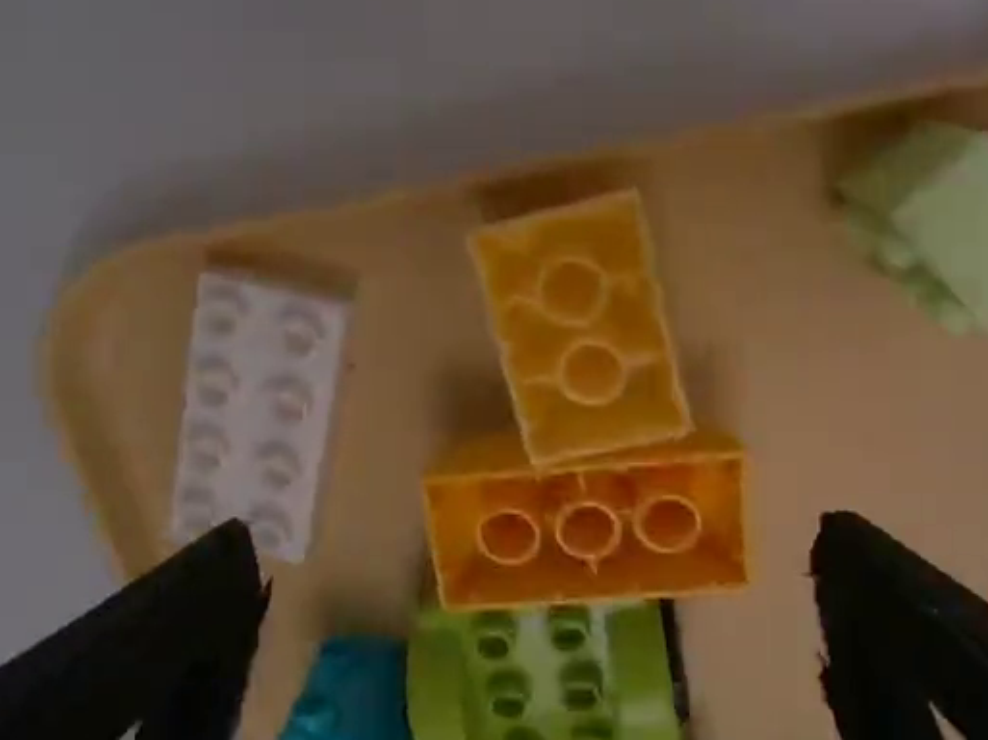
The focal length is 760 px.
Euclidean distance to the yellow block at <582, 334> from fingertips: 5 centimeters
the tray at <780, 357> left/right of gripper: Right
jaw tips to the tray at <780, 357> forward along the gripper's pointing direction: 7 centimeters
